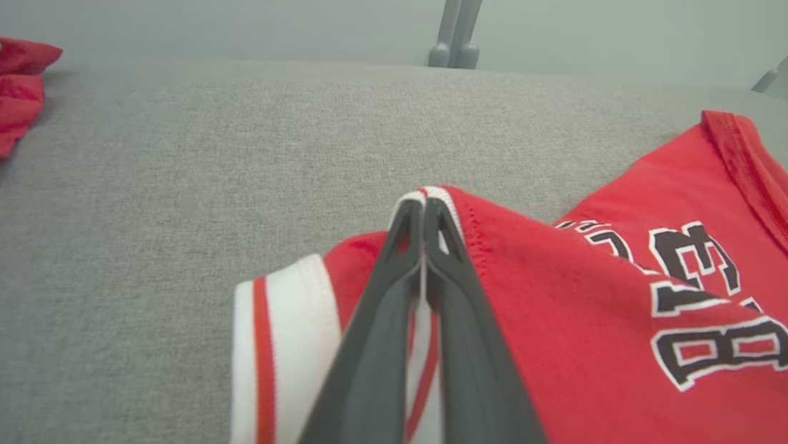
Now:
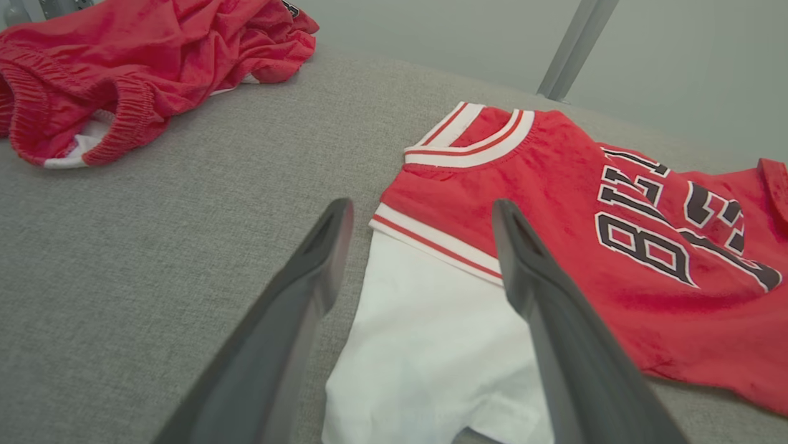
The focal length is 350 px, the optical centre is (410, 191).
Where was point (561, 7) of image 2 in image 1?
out of view
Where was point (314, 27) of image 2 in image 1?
[49, 56]
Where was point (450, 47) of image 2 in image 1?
[317, 7]
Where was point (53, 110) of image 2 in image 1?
out of view
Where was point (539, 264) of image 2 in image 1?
on the gripper
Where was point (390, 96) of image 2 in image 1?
[179, 155]
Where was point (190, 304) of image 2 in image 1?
out of view
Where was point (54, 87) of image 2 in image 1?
out of view
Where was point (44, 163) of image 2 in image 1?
out of view
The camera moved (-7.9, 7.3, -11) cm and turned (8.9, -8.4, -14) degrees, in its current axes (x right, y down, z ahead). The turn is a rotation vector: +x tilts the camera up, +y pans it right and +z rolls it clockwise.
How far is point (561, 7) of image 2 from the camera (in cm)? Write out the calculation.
Match in image 1: out of view, so can't triangulate
Depth by eye ≈ 65.1 cm
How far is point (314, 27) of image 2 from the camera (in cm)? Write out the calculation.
Match in image 1: (49, 56)
Lens distortion: too large to triangulate
Depth by eye ≈ 38.2 cm
